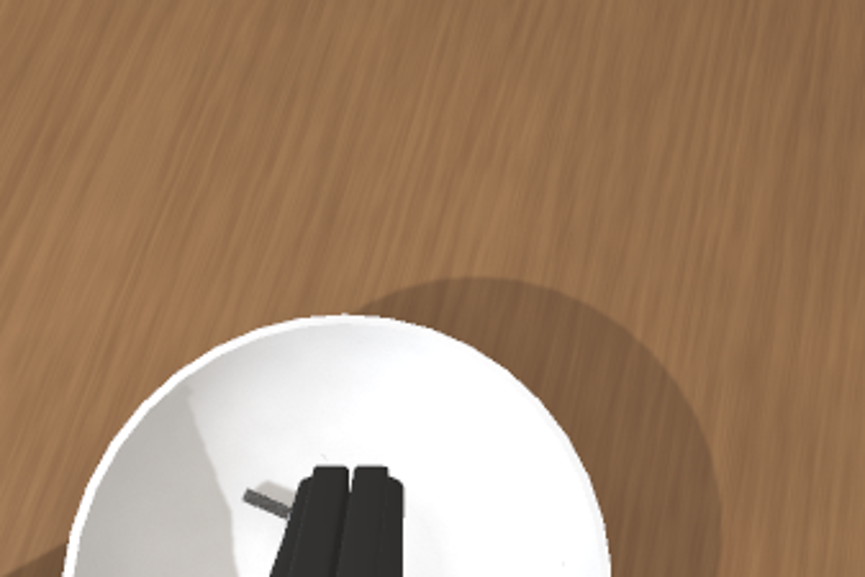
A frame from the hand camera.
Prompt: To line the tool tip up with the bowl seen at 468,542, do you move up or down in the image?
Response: down

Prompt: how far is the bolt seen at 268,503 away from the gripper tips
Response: 0.183 m

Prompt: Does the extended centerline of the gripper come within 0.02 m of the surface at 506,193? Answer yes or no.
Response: no

